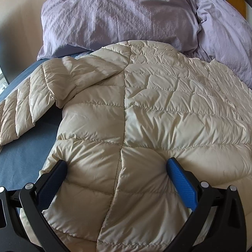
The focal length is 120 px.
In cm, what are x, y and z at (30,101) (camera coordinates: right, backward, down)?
(-13.4, -12.7, -3.5)

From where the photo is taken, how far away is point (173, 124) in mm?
113

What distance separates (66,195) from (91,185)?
0.022m

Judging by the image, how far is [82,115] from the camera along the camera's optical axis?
117 mm

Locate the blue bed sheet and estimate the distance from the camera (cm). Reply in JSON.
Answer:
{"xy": [20, 155], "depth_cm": 10.7}

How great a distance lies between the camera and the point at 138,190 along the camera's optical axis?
0.079 m

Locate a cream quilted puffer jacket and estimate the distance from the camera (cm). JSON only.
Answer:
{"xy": [156, 116], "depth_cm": 11.9}

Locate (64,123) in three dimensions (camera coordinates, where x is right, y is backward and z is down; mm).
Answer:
(-66, -116, -3)

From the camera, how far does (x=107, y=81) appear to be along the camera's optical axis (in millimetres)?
163

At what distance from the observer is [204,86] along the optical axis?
162 millimetres

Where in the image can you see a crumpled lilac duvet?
[233, 48]

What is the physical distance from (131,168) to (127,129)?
3.7 cm

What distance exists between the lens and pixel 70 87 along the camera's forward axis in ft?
0.448

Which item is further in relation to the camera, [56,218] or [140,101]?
[140,101]

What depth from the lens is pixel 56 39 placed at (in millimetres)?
258

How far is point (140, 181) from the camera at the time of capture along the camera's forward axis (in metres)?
0.082

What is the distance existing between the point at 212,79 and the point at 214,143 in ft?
0.611

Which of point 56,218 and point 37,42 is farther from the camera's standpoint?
point 37,42

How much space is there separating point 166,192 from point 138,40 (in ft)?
1.082

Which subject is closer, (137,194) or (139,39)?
(137,194)
